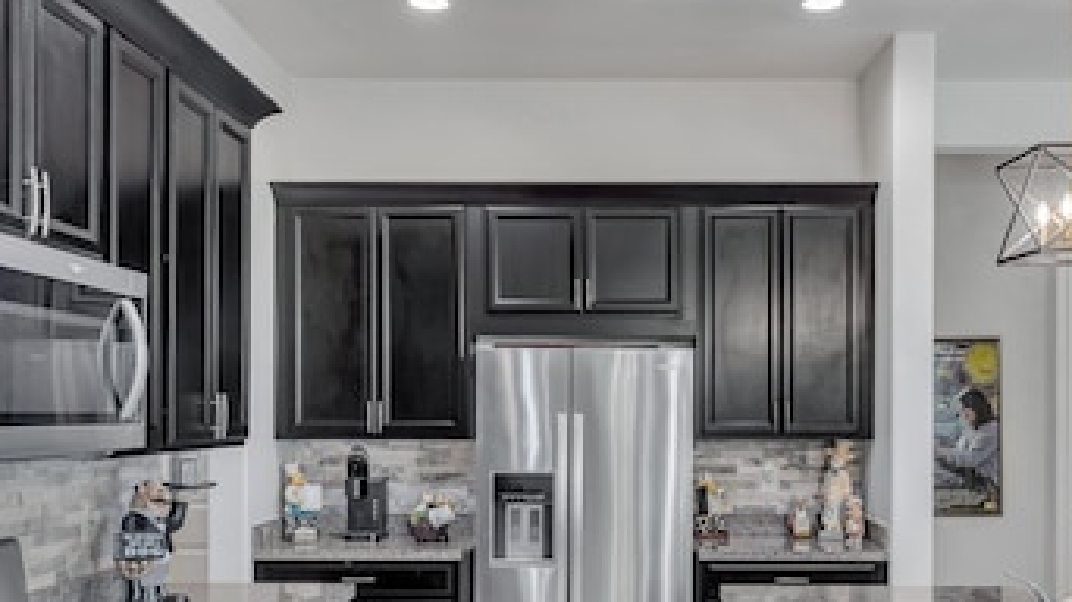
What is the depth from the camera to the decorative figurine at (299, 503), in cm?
550.4
